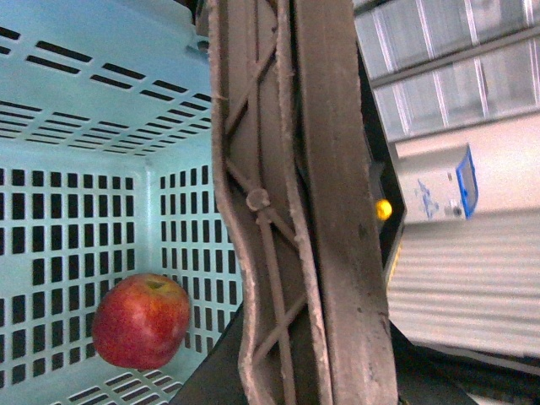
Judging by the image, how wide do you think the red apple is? Around 8.0 centimetres
